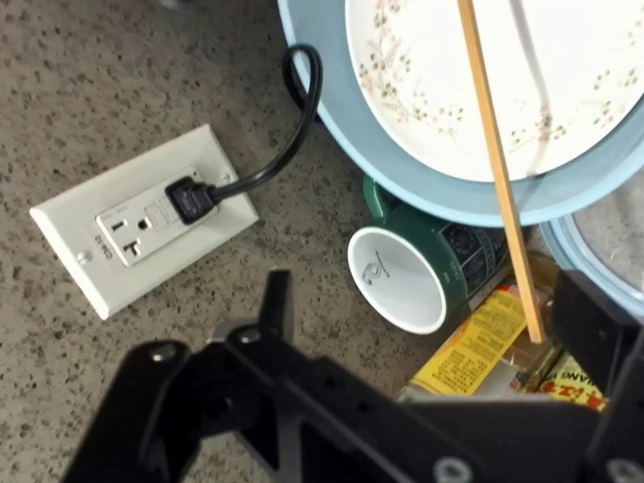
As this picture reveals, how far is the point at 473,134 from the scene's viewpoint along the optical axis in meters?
0.285

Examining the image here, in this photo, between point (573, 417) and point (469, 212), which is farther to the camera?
point (469, 212)

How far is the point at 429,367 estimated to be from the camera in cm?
30.7

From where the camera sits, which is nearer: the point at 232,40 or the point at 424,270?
the point at 232,40

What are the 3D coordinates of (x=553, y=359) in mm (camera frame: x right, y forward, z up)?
(158, 331, -81)

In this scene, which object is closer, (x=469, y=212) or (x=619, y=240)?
(x=469, y=212)

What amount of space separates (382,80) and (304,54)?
6.0 cm

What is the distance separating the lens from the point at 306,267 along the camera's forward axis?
359 millimetres

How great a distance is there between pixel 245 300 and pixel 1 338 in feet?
0.442

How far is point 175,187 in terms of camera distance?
0.291 meters

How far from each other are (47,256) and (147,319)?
63mm

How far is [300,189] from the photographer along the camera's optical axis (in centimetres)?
35.6

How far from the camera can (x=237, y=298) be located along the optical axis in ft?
1.064

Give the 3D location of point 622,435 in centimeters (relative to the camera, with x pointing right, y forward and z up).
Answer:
(4.6, 7.5, -3.0)

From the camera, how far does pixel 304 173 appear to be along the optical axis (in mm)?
359

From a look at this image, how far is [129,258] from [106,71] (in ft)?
0.349

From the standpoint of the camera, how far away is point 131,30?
0.289 meters

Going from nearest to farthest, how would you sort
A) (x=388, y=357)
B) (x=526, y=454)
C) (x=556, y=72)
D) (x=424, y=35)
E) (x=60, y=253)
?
(x=526, y=454)
(x=556, y=72)
(x=60, y=253)
(x=424, y=35)
(x=388, y=357)

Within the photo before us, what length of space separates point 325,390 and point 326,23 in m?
0.269

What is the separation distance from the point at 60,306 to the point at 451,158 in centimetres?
23.5

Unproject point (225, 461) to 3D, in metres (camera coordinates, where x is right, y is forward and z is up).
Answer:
(-0.064, 0.327, -0.146)

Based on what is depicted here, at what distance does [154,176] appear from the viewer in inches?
11.46

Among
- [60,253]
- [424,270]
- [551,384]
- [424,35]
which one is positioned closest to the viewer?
[60,253]
